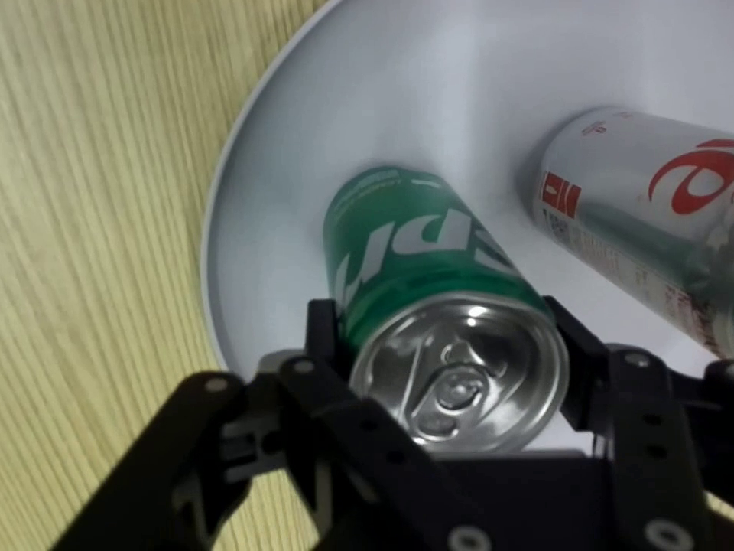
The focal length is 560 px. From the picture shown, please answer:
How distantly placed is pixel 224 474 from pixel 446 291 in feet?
0.21

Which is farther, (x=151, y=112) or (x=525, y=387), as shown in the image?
(x=151, y=112)

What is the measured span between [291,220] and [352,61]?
6.4 centimetres

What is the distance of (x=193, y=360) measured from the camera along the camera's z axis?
0.24 metres

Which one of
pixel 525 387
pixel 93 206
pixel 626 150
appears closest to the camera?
pixel 525 387

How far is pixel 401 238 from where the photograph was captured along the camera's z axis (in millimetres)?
159

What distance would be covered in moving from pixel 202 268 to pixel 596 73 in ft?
0.54

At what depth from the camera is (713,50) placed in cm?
21.6

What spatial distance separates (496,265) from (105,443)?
8.24 inches

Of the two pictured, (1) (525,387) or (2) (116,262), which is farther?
(2) (116,262)

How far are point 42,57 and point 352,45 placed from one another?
0.10 metres

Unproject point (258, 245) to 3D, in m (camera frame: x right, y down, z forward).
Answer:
(-0.043, -0.012, 0.218)

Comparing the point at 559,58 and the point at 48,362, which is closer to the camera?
the point at 559,58

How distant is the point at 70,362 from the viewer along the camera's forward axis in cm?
23.5

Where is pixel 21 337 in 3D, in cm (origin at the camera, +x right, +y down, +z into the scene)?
(-14.5, 2.6, 22.6)

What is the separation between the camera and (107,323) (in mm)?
230

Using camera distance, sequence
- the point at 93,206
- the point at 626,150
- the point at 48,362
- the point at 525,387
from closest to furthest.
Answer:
1. the point at 525,387
2. the point at 626,150
3. the point at 93,206
4. the point at 48,362

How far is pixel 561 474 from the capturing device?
9.2 cm

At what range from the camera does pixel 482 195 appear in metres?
0.23

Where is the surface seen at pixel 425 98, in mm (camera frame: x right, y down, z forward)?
(21, -66, 208)

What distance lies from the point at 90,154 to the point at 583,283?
0.21m

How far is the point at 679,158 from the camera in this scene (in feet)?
0.54

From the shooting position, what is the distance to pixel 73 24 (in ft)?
0.59
